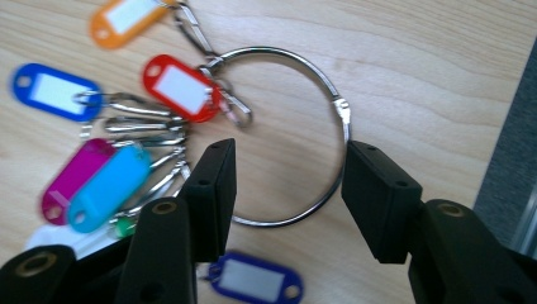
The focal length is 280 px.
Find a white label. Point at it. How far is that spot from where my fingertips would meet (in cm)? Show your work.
Where the fingertips would meet: at (289, 167), depth ≈ 11.2 cm
White label: at (177, 85), depth ≈ 13.2 cm
Forward = object depth - fingertip depth = 13.2 - 11.2 = 2.0 cm
Right of the fingertips ≈ -5.2 cm
Down from the fingertips ≈ -3.8 cm
Straight-line distance = sqrt(forward^2 + right^2 + down^2) = sqrt(2.0^2 + (-5.2)^2 + (-3.8)^2) = 6.7 cm
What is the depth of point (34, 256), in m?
0.06
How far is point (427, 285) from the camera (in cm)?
6.4
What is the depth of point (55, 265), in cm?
5.3
